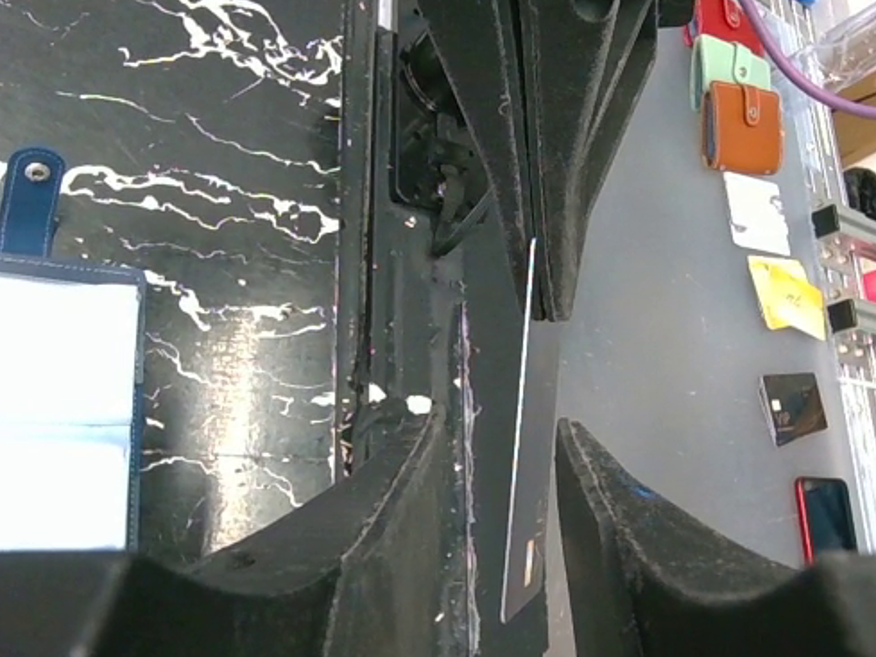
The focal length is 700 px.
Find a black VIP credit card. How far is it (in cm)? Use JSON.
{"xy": [792, 400], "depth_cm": 64.1}
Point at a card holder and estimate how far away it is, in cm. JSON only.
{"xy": [740, 113], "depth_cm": 66.5}
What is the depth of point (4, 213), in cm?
31.4
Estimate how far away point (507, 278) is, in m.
0.483
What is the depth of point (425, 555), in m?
0.115
